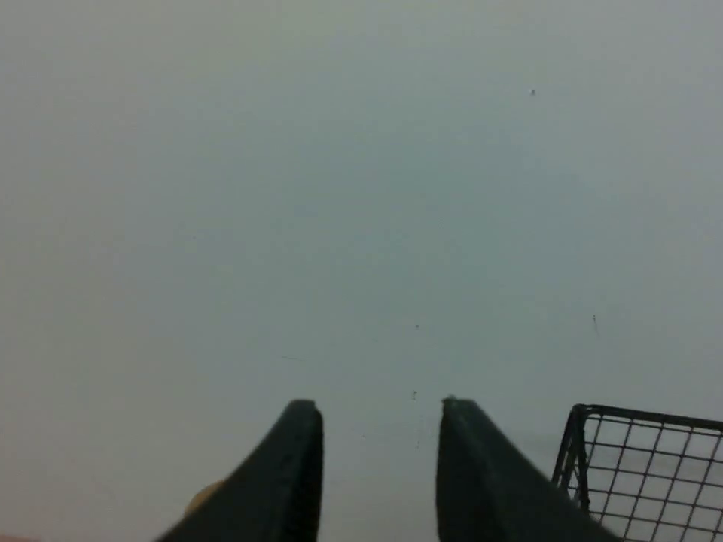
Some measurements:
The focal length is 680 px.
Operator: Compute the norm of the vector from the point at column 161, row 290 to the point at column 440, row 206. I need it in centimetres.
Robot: around 18.0 centimeters
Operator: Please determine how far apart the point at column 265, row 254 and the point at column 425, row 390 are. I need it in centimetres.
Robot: around 13.6 centimeters
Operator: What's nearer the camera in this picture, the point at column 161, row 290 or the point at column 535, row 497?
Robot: the point at column 535, row 497
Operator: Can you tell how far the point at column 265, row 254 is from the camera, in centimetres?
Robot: around 41.0 centimeters
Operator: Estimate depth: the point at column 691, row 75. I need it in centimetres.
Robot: around 35.3 centimeters
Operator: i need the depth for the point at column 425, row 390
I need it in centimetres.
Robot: around 44.0 centimeters
